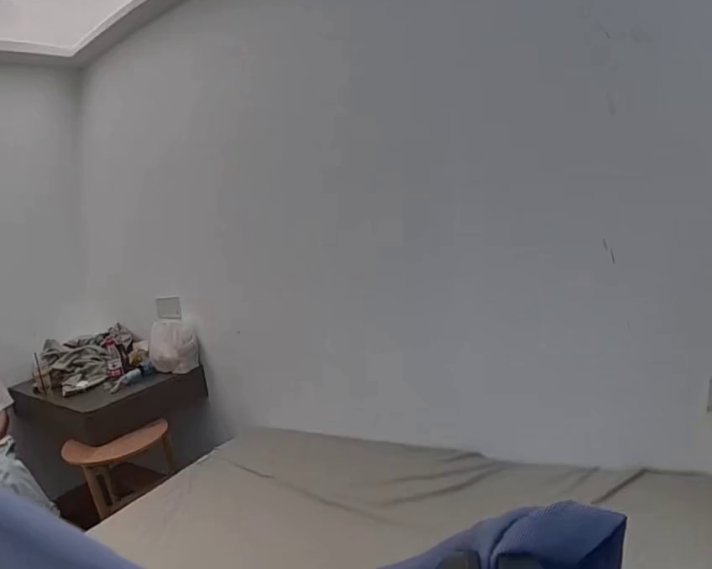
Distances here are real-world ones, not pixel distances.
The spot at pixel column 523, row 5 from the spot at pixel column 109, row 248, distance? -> Around 212.6 centimetres
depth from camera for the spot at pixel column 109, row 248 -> Around 230.7 centimetres
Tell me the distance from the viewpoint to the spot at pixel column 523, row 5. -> Around 119.8 centimetres
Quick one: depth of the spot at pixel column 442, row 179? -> Around 138.3 centimetres
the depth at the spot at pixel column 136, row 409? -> Around 170.9 centimetres
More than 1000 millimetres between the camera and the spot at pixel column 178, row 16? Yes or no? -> Yes
